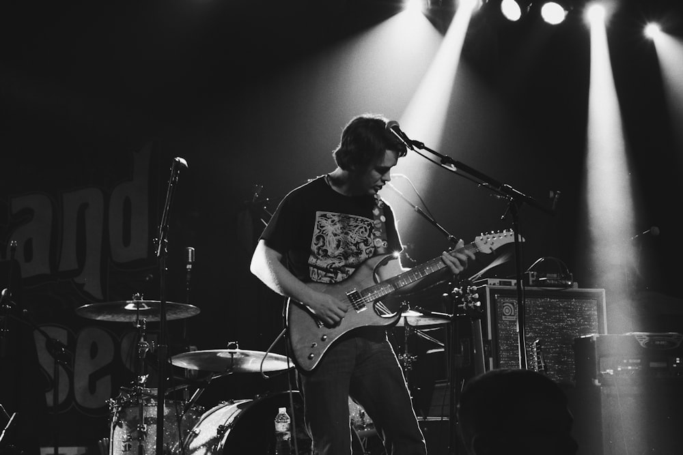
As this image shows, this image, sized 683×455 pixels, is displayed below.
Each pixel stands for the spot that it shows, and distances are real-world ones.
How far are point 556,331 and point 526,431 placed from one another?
391 centimetres

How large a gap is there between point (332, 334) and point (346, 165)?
31.6 inches

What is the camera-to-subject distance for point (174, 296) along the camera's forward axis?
6.77 m

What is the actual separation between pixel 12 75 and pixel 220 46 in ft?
7.10

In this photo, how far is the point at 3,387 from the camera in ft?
19.5

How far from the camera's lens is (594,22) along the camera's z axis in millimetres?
7051

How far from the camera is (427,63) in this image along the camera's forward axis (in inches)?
296

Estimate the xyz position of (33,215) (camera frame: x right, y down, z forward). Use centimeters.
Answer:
(-314, -12, 685)

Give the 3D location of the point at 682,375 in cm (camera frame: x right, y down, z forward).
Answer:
(228, 99, 448)

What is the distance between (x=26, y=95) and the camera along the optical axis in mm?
6973

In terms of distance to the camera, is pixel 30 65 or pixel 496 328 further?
pixel 30 65

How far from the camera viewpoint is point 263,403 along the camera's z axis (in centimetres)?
500

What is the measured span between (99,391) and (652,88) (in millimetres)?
6523

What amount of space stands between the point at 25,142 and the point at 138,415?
325 centimetres

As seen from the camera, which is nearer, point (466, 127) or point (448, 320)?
point (448, 320)

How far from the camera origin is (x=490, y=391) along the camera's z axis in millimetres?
1346

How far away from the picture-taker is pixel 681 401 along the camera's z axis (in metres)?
4.46

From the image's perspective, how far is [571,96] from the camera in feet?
24.0

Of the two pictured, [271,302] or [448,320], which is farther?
[271,302]

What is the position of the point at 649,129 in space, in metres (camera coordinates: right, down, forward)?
(3.26, -1.03, 7.10)

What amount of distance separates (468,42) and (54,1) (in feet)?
14.5
